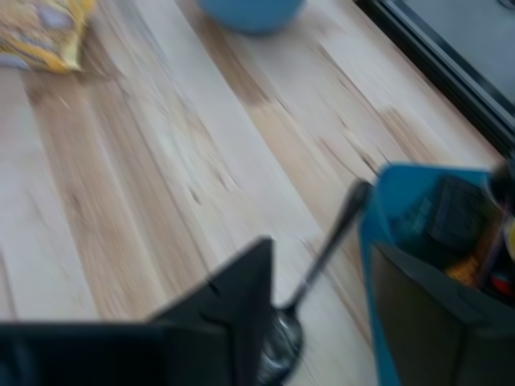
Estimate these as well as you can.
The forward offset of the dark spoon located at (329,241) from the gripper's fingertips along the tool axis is 16.2 cm.
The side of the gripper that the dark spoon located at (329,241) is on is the right.
